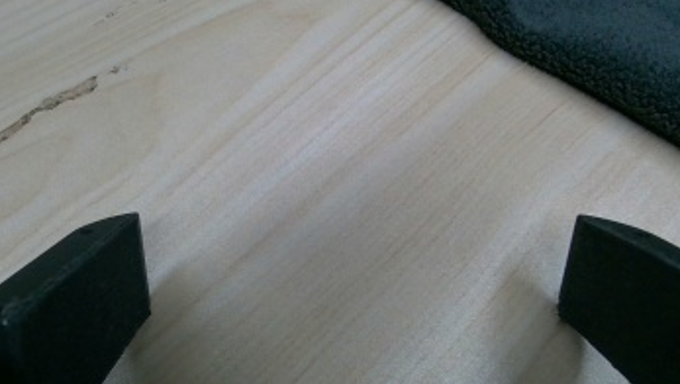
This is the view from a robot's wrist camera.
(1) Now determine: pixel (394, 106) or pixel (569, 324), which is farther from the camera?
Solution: pixel (394, 106)
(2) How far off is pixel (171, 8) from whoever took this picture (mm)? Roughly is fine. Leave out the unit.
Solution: 139
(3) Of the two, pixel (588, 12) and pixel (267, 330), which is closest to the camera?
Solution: pixel (267, 330)
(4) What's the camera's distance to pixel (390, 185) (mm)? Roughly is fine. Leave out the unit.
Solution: 113
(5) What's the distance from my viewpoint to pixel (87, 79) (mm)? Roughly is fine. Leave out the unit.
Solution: 124
